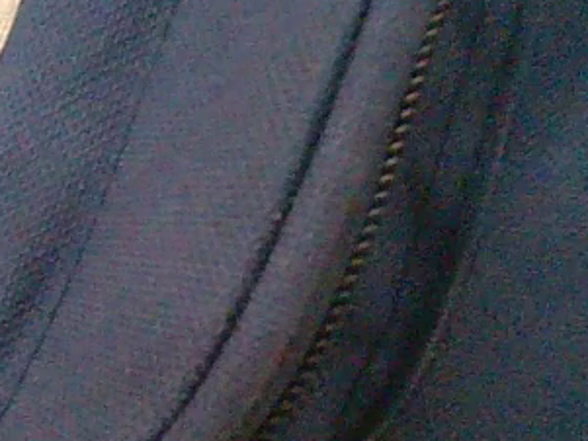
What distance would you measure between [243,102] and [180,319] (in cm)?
2.1

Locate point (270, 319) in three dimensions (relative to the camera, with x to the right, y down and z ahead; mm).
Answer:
(-2, 9, 70)

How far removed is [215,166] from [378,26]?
0.019 meters

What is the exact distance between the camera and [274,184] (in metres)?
0.071

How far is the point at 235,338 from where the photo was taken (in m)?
0.070

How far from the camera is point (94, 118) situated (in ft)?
0.264

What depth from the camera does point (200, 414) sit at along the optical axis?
0.070 meters

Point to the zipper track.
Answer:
(376, 205)

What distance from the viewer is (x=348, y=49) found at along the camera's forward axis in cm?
7.1

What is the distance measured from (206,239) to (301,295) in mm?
11

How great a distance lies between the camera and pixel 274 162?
0.071 meters

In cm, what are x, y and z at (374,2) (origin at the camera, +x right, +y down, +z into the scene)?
(0.7, -1.9, 7.1)

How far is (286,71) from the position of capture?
73 millimetres

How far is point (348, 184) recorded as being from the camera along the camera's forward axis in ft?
0.233
